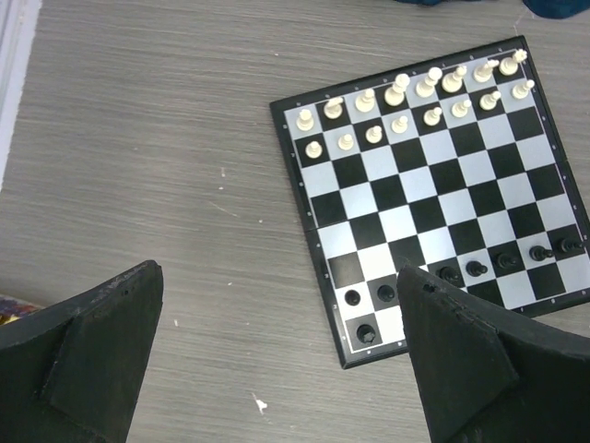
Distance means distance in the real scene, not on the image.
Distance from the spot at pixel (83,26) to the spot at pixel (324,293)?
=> 0.404 m
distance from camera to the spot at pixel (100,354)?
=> 0.097 m
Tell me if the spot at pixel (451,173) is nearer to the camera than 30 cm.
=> no
